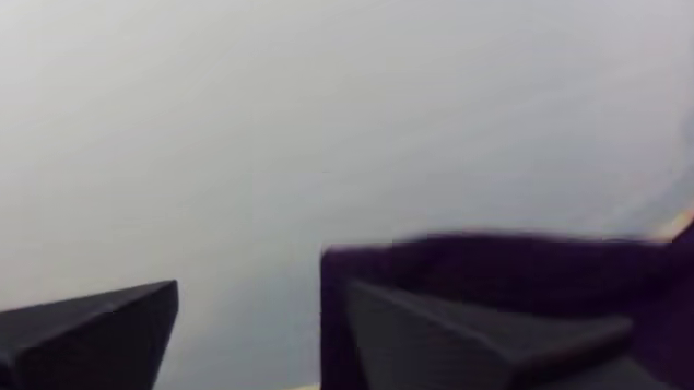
What distance is the surface at (143, 70) from the camera at in millimetres? Reply in plain English.
Answer: The depth is 267mm.
How much larger is the depth of the surface at (472, 14) than that of the surface at (141, 294) in millimetres? Reply in plain English.
Answer: Just about 215mm.
Which sits closer to the camera, the surface at (120, 309) or the surface at (237, 27), in this frame? Reply in plain English.
Answer: The surface at (120, 309), I think.
does the surface at (543, 191) sit closer to the lens than the surface at (179, 40) does
Write 1 for yes and 0 for no.
Answer: 0
